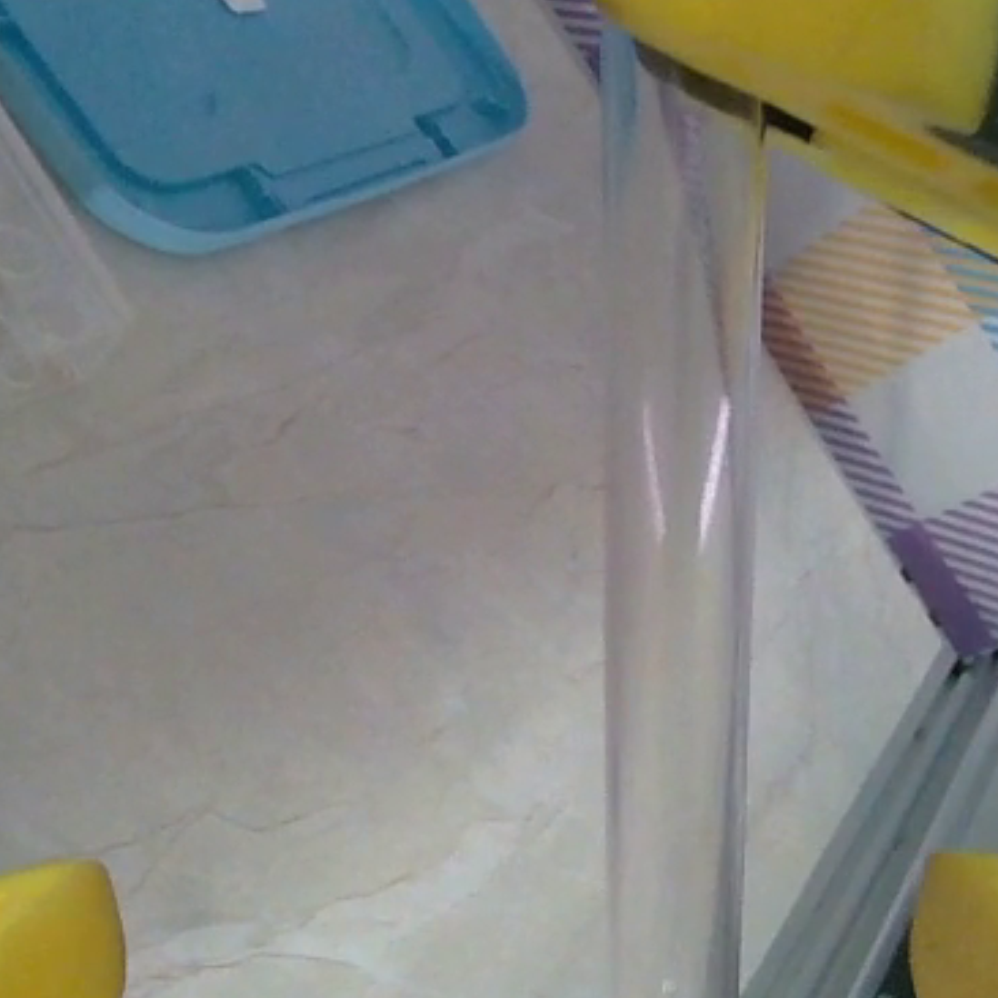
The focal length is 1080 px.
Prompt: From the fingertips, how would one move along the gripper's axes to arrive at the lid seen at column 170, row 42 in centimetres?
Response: left: 11.5 cm, up: 5.6 cm and forward: 33.2 cm

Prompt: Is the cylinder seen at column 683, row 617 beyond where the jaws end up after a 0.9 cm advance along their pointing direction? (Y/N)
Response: Y

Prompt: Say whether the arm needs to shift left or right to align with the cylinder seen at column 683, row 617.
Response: right

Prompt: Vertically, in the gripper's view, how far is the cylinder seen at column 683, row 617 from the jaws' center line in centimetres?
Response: up: 1.8 cm

